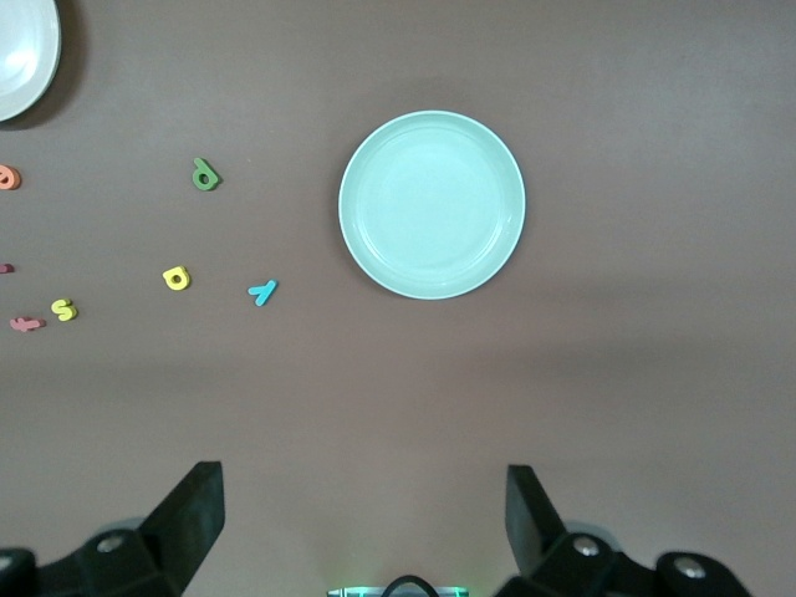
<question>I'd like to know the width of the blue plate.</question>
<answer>7.7 inches</answer>
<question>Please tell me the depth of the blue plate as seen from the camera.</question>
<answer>20.8 inches</answer>
